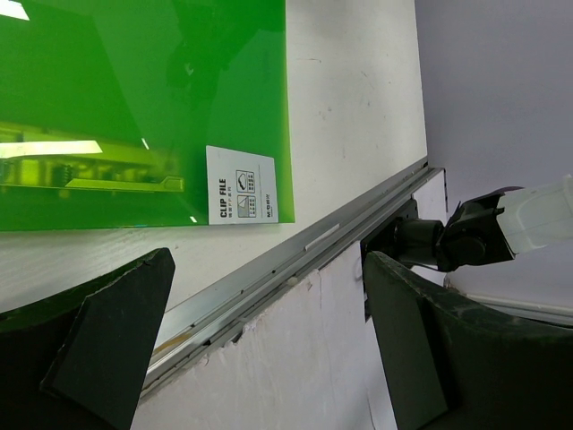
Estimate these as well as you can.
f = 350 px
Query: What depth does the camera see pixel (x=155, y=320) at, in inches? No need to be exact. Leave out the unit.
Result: 5
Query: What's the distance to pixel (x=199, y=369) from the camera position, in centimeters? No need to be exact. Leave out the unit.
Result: 24
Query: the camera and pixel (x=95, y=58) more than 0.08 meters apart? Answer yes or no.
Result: Yes.
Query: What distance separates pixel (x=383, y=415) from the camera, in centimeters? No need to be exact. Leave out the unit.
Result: 51
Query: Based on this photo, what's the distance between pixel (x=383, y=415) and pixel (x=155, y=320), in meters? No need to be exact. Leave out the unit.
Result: 0.49
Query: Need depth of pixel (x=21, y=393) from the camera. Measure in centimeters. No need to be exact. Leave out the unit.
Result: 7
